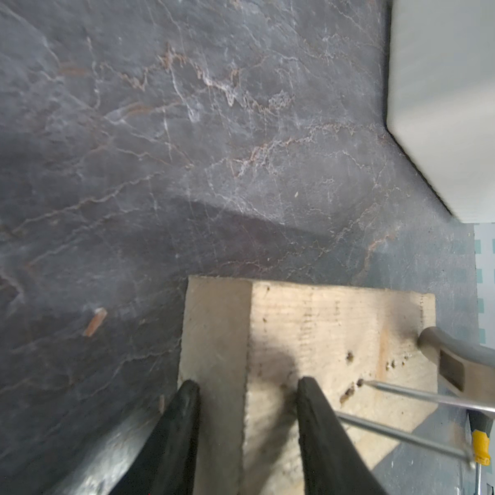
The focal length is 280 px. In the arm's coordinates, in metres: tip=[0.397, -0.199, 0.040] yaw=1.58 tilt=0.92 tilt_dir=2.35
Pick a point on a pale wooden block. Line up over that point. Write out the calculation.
Pale wooden block: at (265, 334)
Going straight down, the gripper lands at: (246, 396)
Error right in the image ~ -0.004 m
Error up in the image ~ 0.021 m
Image right, in the arm's axes = (cos(yaw), sin(yaw)) = (cos(1.58), sin(1.58)) = (-0.009, 1.000)
Image up, in the arm's axes = (-sin(yaw), cos(yaw)) = (-1.000, -0.009)
Move = error right * image right + error up * image up = -0.004 * (-0.009, 1.000) + 0.021 * (-1.000, -0.009) = (-0.021, -0.004) m
Target = tip + move = (0.397, -0.199) + (-0.021, -0.004) = (0.376, -0.203) m
Length of the move = sqrt((-0.021)**2 + (-0.004)**2) = 0.021 m
Already lined up (within 0.02 m)? 0.021 >= 0.02, so no
